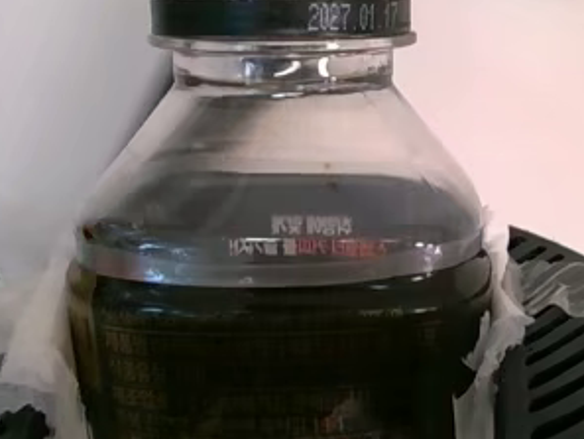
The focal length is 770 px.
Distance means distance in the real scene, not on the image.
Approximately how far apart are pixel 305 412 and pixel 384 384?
1.0cm

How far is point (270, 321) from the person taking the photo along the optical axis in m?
0.089

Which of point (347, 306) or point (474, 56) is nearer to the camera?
point (347, 306)

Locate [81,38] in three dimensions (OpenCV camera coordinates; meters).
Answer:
(-0.108, -0.093, 0.407)

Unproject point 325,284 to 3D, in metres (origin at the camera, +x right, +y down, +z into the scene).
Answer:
(0.004, 0.008, 0.090)

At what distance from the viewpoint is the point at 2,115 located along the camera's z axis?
450mm

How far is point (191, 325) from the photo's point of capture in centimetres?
9.0

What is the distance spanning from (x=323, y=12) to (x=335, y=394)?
4.8 cm

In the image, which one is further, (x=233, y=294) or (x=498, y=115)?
(x=498, y=115)

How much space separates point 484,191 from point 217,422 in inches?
13.60

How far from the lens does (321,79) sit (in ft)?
0.337

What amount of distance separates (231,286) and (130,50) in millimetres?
336

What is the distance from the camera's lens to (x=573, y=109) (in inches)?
14.70

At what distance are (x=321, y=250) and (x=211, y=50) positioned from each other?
3.1 centimetres

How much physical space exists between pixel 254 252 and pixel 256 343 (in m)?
0.011

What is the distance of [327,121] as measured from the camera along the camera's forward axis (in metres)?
0.102

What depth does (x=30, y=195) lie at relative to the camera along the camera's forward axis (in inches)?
19.04

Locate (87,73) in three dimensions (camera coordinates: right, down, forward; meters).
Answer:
(-0.108, -0.077, 0.420)

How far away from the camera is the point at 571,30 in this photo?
349 millimetres

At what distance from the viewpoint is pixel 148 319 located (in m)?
0.092
